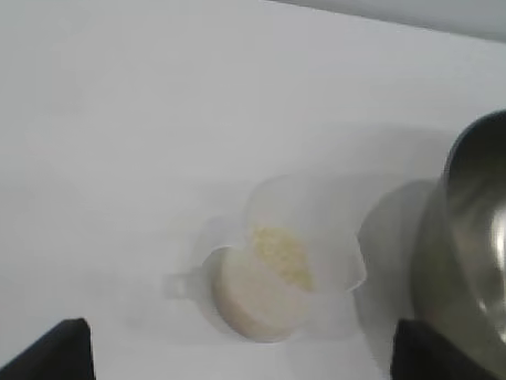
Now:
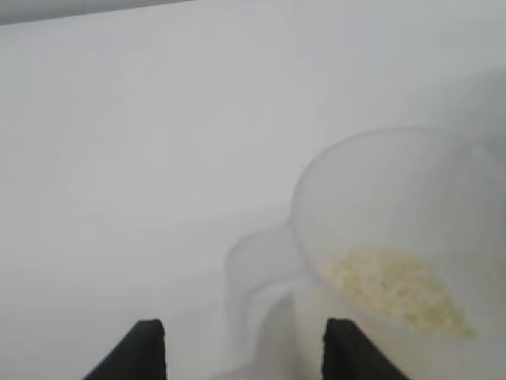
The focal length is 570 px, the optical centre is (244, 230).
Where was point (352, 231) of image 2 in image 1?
[268, 211]
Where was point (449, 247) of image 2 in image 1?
[319, 238]
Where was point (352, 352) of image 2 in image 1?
on the gripper
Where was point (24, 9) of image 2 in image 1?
out of view
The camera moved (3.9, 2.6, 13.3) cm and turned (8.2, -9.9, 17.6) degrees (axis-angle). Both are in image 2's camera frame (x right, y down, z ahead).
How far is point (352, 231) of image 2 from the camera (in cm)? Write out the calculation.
In image 1: (268, 211)
Lens distortion: small
With the camera's turn undone = (268, 211) rotated by (-8.2, 9.9, -17.6) degrees = (373, 270)
Shift in y = 270 − 231 = 39 px
Pixels from centre = 270 − 230 = 40 px
Depth = (focal length × move down − pixels from centre × move ahead) / shift = (570 × 2.6 − 40 × 13.3) / 39 = (1482 − 532) / 39 = 950 / 39 = 24.4 cm
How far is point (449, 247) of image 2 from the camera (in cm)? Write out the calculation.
In image 1: (319, 238)
Lens distortion: small
With the camera's turn undone = (319, 238) rotated by (-8.2, 9.9, -17.6) degrees = (434, 281)
Shift in y = 281 − 247 = 34 px
Pixels from centre = 281 − 230 = 51 px
Depth = (focal length × move down − pixels from centre × move ahead) / shift = (570 × 2.6 − 51 × 13.3) / 34 = (1482 − 678.3) / 34 = 803.7 / 34 = 23.6 cm
